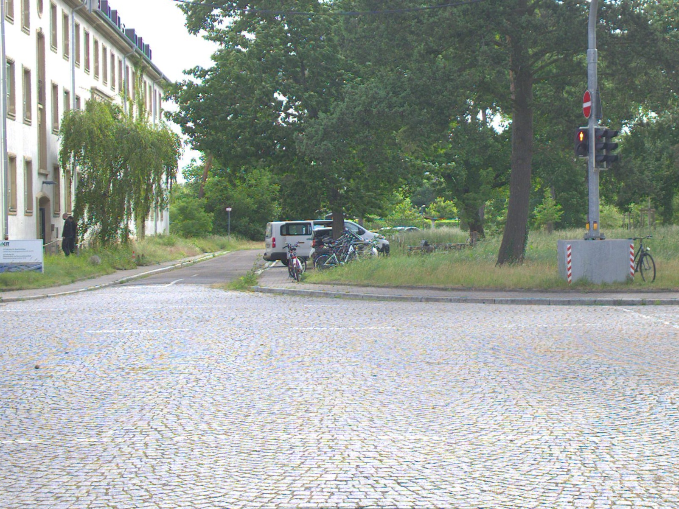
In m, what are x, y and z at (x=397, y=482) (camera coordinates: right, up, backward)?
(0.34, -1.32, -8.46)

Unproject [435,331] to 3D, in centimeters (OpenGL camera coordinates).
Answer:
(136, -108, -2066)

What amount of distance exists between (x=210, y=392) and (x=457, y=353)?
184 inches

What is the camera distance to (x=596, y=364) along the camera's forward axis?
15640 millimetres

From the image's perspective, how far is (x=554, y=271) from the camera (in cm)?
3740

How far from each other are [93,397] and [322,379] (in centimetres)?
232

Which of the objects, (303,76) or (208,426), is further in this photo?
(303,76)

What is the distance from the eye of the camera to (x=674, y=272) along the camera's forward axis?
3629cm

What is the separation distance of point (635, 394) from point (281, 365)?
426 centimetres

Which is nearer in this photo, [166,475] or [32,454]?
[166,475]

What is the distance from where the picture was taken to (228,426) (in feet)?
35.6

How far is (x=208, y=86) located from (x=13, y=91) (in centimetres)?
693

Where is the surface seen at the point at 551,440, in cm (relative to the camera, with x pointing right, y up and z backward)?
(148, -129, -1014)

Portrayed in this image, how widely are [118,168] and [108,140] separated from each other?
158 cm

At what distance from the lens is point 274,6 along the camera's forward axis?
168ft

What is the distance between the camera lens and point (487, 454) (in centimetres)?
966

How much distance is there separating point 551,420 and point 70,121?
53558 mm

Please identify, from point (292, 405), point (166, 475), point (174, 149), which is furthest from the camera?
point (174, 149)

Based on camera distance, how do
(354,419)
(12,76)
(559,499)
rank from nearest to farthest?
(559,499) < (354,419) < (12,76)

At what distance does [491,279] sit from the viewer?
1297 inches

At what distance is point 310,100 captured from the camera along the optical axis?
49.3 meters

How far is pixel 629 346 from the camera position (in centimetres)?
1785
